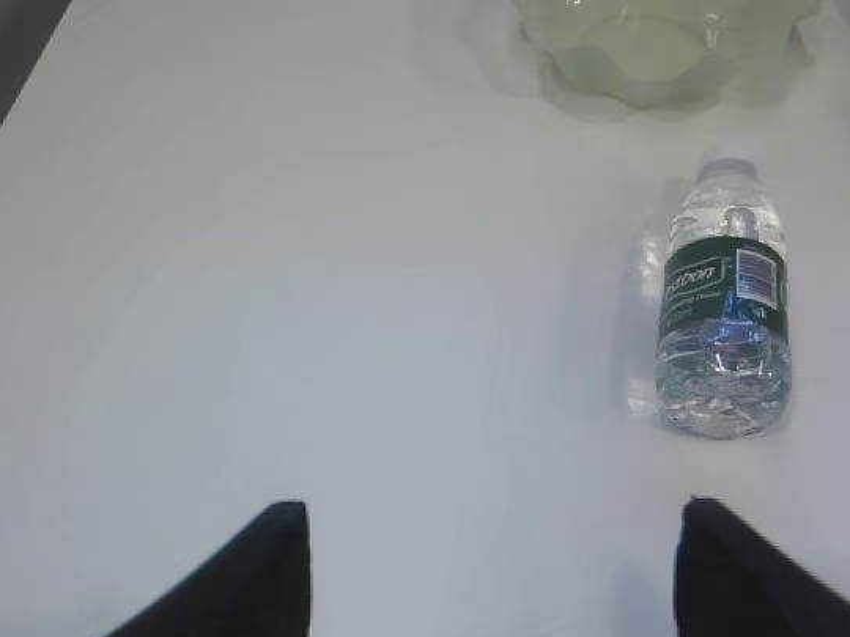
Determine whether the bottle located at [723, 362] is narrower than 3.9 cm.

Nope

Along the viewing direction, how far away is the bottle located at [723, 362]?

34.0 cm

